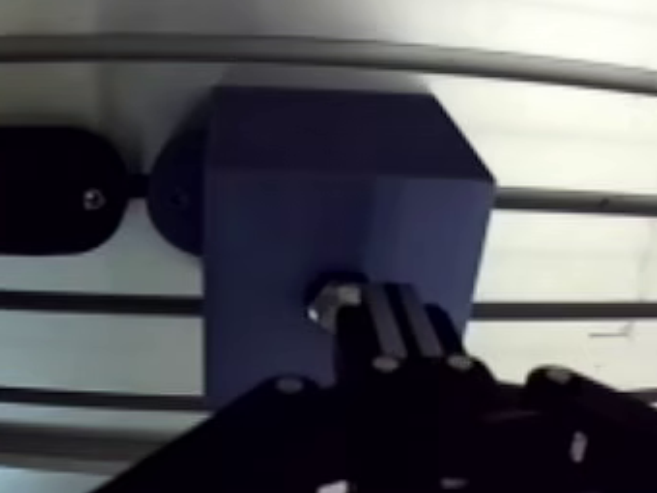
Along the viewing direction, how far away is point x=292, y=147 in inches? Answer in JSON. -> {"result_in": 7.7}
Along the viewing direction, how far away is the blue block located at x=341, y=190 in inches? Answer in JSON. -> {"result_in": 7.3}
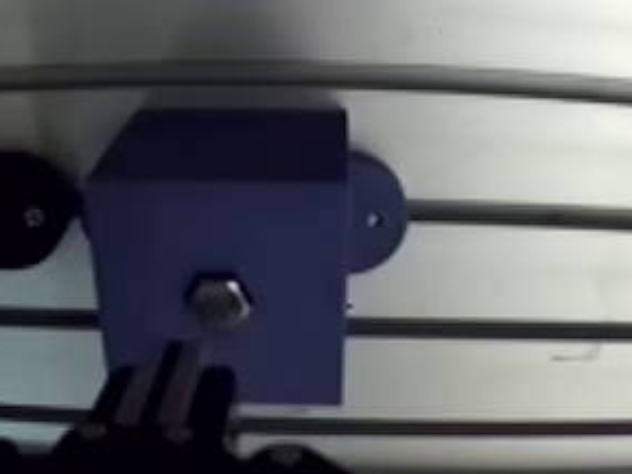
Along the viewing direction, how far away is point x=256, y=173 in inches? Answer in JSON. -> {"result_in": 9.2}
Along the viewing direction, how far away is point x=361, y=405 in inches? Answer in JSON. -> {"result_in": 13.5}
